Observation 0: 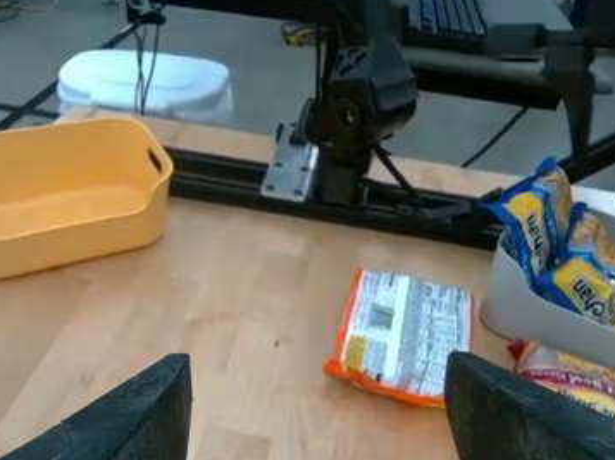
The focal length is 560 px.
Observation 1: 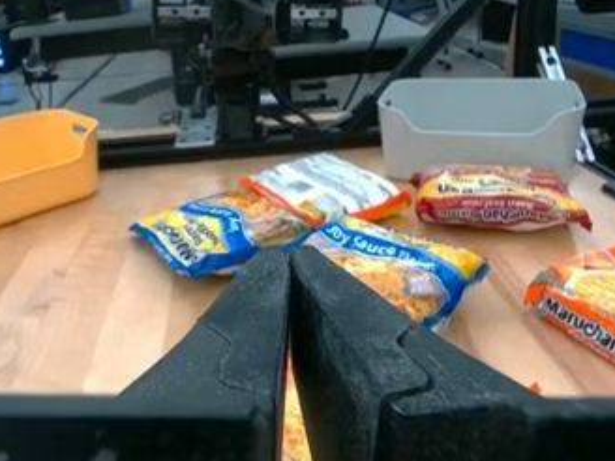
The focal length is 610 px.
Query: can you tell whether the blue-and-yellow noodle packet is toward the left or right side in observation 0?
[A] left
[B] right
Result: [B] right
